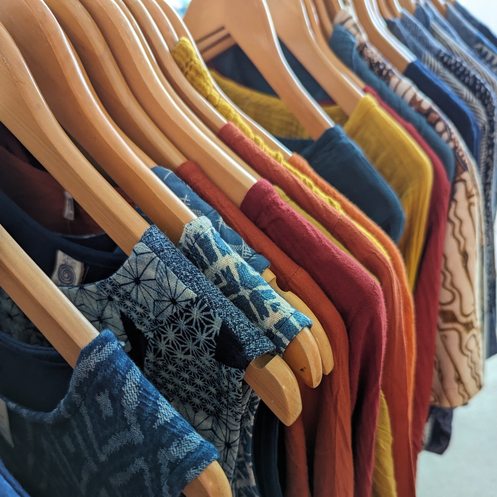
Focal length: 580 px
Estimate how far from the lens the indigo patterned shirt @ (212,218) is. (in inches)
13.2 in

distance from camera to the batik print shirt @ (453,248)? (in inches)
18.2 in

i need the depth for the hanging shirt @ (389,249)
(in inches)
14.7 in

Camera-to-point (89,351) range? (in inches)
11.6 in

